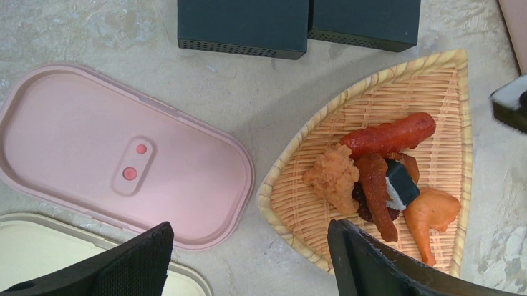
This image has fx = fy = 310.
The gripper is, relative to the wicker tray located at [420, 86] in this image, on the left.
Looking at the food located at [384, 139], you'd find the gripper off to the left in this shot.
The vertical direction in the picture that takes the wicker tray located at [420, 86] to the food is down.
